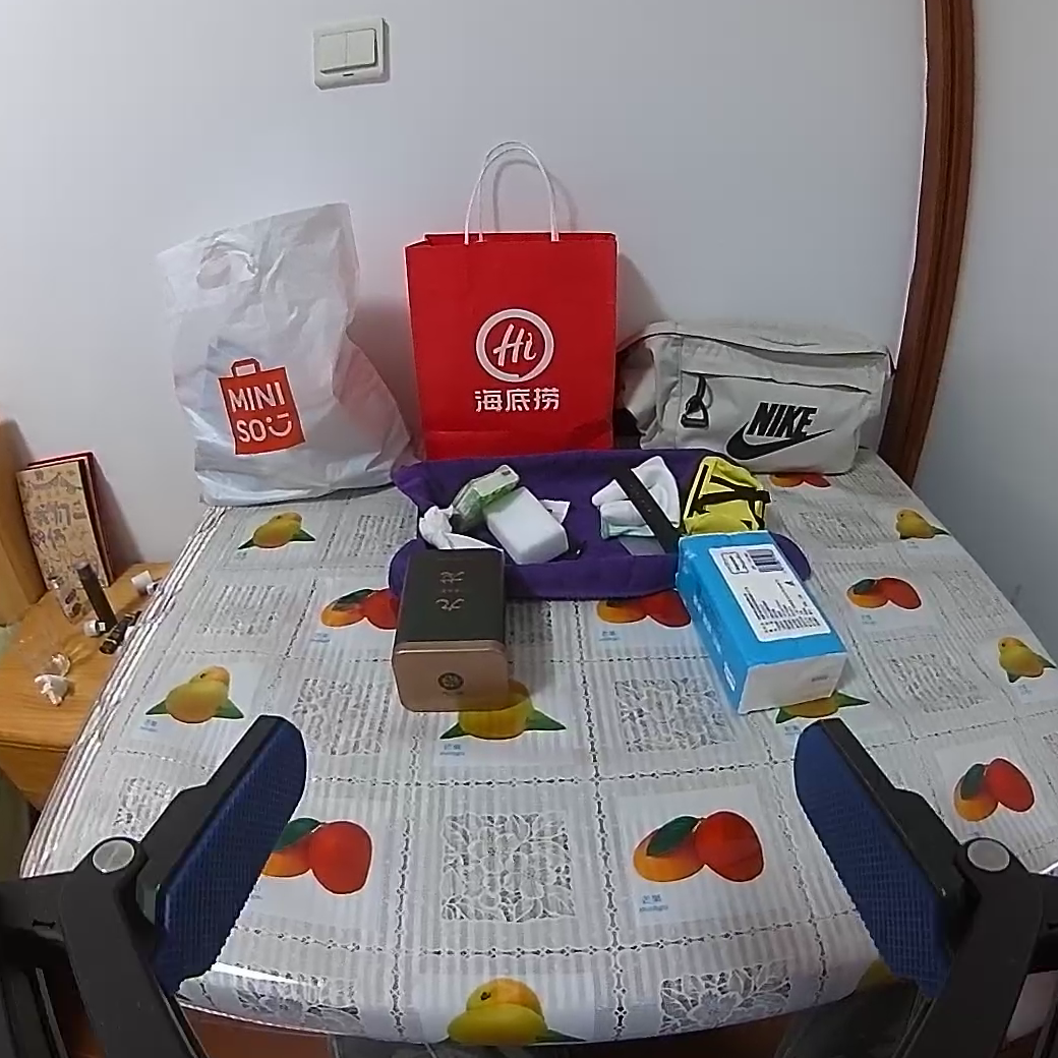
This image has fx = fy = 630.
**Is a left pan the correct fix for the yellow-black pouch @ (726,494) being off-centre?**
No

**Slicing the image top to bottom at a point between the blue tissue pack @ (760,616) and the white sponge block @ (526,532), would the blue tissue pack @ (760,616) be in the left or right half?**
Right

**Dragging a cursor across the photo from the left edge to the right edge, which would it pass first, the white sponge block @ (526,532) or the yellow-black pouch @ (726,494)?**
The white sponge block

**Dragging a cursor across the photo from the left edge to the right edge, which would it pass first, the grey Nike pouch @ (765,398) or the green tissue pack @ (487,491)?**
The green tissue pack

